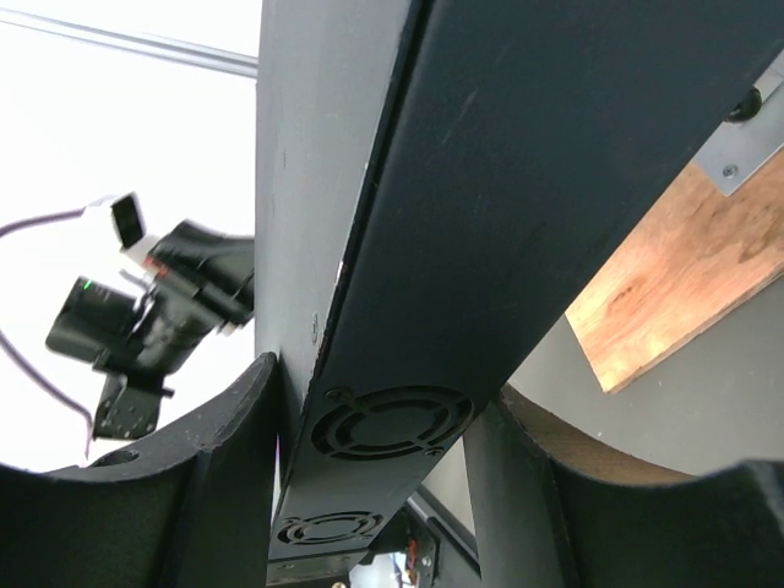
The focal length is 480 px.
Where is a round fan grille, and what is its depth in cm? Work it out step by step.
Location: (404, 422)
Endpoints: (313, 433), (471, 413)
Size in pixels = √((471 − 313)² + (433 − 413)²) = 159 px
Physical size ≈ 3.7 cm
Depth = focal length × physical size / size in pixels = 480 × 3.7 / 159 = 11.2 cm
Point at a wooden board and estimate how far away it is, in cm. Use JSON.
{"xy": [706, 250], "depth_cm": 33.3}
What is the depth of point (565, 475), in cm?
6.3
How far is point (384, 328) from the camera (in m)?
0.081
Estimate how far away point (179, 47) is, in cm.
83.5
